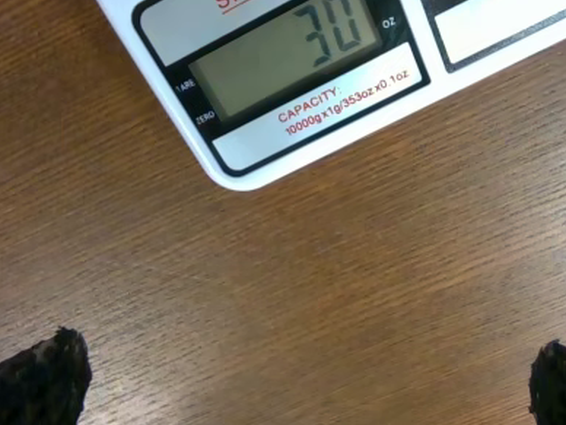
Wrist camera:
- Where do I need to move, side to side and up and down, to be pointing at the scale at pixel (299, 35)?
a) 5 mm to the left, then 54 mm down b) 5 mm to the left, then 54 mm up
- b)
- I need the approach-axis distance from the fingertips to the scale at pixel (299, 35).
a) 46 mm b) 69 mm
- b)
